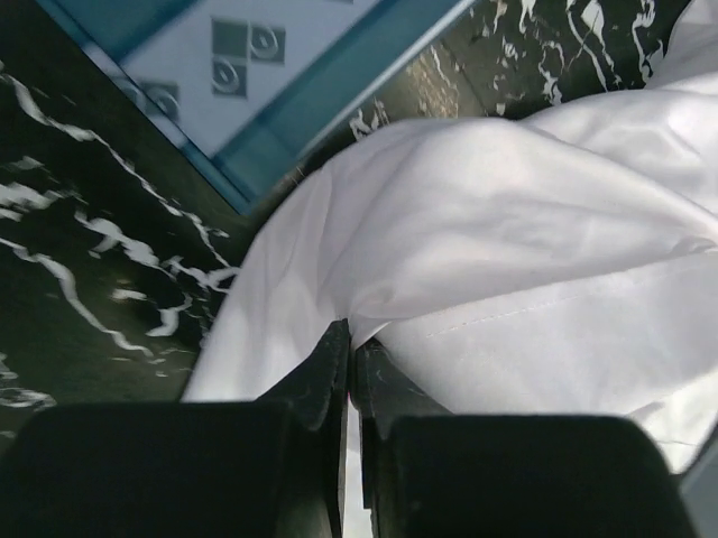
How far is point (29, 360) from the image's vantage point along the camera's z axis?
0.598ft

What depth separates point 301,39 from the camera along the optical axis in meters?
0.190

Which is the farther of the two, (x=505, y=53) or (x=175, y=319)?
(x=505, y=53)

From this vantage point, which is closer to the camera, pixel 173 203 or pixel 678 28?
pixel 173 203

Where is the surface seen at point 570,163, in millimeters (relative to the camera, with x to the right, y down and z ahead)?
(87, -46, 180)

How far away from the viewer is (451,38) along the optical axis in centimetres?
21.7

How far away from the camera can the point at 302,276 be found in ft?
0.645

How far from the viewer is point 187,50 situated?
17.4cm

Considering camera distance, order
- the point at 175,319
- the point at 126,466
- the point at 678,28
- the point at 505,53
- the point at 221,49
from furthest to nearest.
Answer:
the point at 678,28 → the point at 505,53 → the point at 175,319 → the point at 221,49 → the point at 126,466

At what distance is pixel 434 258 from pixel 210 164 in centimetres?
10.5

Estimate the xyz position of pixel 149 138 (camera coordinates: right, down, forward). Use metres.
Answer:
(-0.087, -0.055, 0.178)

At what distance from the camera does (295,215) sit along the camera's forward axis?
20.0 centimetres

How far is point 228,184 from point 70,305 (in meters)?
0.084

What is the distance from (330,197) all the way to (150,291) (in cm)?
9.0

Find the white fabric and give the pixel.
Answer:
(505,224)

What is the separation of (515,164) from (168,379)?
18.3 cm

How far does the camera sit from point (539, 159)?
0.584 feet

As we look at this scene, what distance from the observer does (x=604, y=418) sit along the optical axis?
0.035 meters
